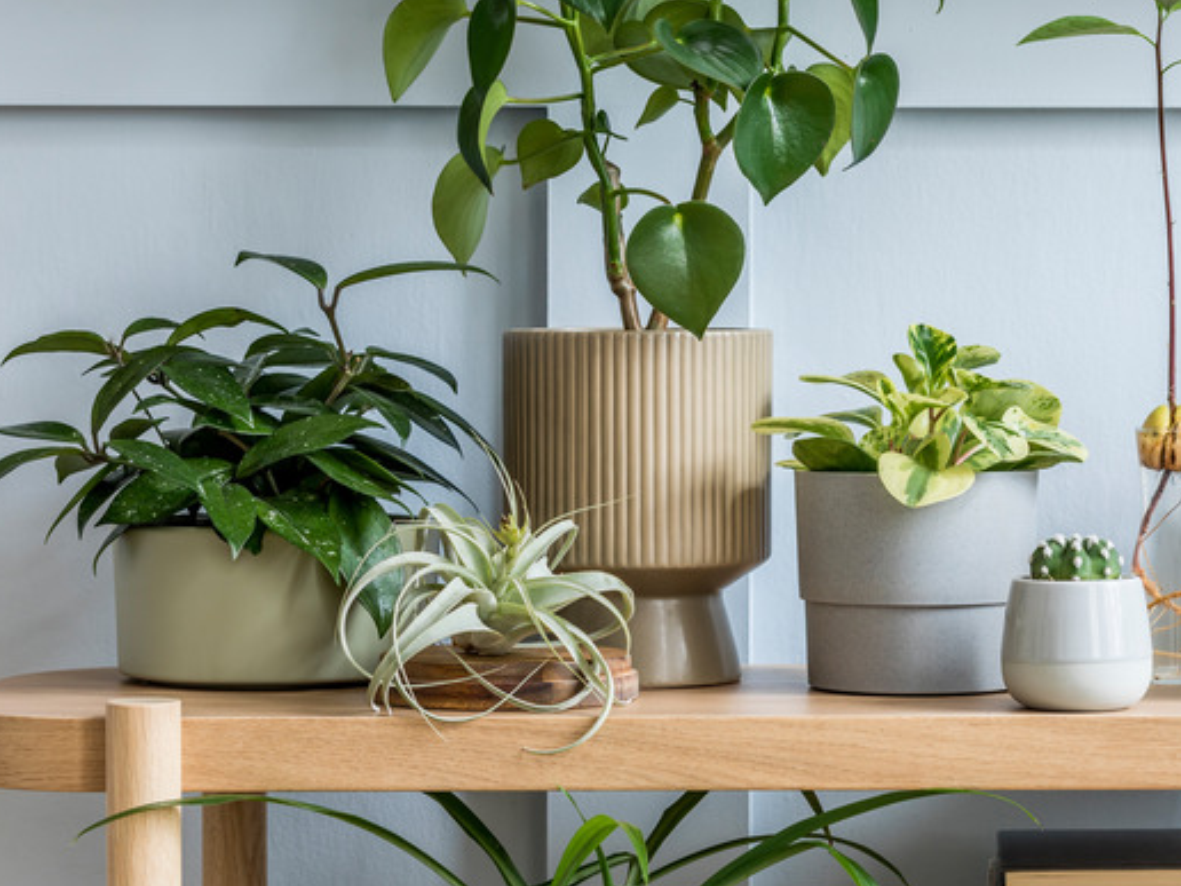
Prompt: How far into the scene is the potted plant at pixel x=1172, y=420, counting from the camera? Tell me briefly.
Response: About 4.3 feet from the camera.

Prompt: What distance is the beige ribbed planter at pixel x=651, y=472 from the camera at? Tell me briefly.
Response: Roughly 4.3 feet.

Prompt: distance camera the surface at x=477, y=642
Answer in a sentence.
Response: It's about 4.0 feet away.

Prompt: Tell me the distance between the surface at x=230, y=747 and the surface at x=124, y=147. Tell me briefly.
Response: Looks like 1.6 feet.

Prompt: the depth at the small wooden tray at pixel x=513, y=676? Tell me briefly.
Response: 4.0 feet or so.

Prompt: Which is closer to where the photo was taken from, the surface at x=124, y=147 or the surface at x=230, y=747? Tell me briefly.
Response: Looks like the surface at x=230, y=747.

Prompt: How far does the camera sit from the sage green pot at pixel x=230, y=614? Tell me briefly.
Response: Close to 4.2 feet.

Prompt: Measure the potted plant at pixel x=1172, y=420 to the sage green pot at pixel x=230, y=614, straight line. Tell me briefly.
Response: 1.7 feet or so.

